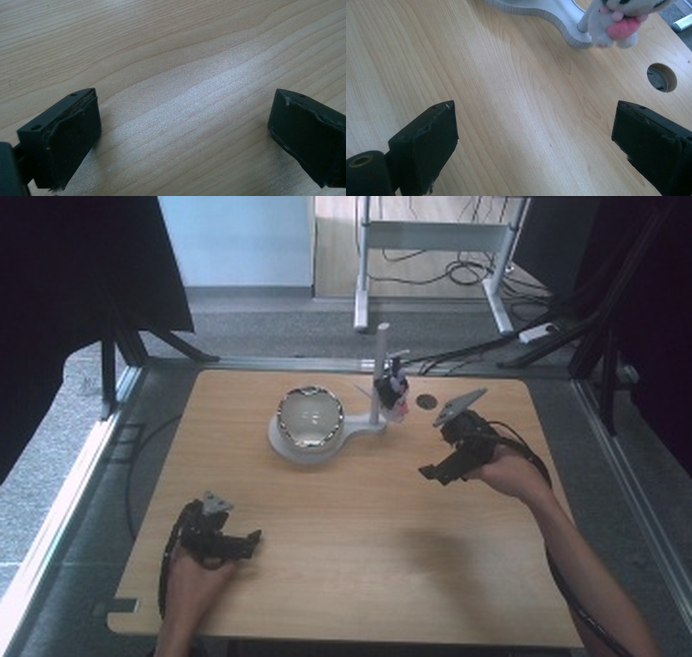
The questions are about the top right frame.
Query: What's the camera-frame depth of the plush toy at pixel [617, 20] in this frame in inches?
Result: 7.6
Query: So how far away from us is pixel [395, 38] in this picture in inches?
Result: 9.5
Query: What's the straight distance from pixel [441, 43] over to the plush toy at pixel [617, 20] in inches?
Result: 8.8
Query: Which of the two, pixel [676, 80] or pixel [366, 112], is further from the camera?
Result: pixel [676, 80]
